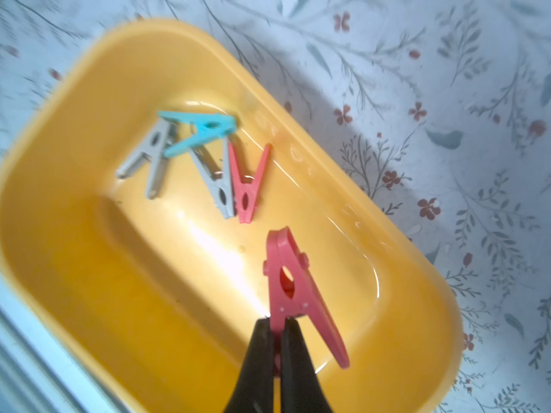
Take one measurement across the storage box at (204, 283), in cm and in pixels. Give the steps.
Actual size ≈ 16.5 cm
Opposite edges: (103, 381), (333, 160)
Apparent size = sqrt((333 - 103)^2 + (381 - 160)^2) = 319 px
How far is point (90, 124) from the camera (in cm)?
13.6
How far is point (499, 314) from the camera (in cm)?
18.1
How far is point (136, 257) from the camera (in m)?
0.18
